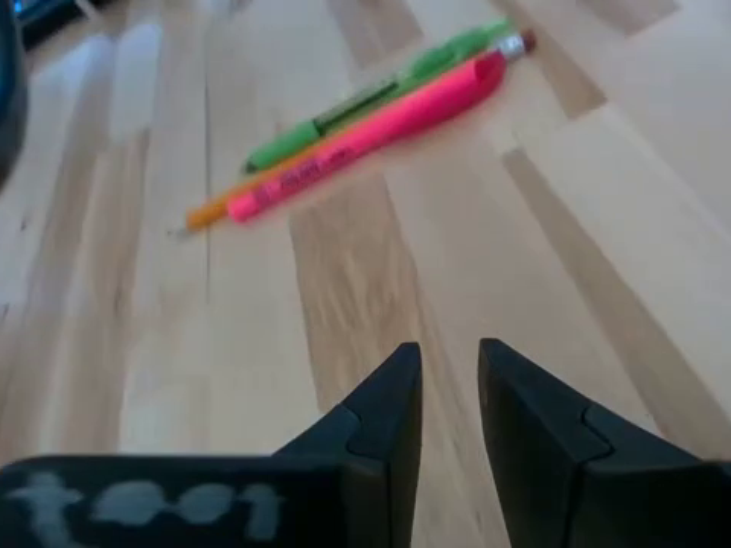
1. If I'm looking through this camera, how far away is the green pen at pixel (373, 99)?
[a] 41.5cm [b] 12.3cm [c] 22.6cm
[c] 22.6cm
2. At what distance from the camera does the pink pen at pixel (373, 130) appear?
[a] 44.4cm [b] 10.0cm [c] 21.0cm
[c] 21.0cm
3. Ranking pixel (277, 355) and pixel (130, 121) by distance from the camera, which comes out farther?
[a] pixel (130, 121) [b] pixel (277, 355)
[a] pixel (130, 121)
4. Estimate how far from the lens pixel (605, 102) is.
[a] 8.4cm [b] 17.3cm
[b] 17.3cm
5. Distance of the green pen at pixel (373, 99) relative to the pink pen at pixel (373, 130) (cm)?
2.4cm.
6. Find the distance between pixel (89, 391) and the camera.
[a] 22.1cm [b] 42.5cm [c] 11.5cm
[a] 22.1cm
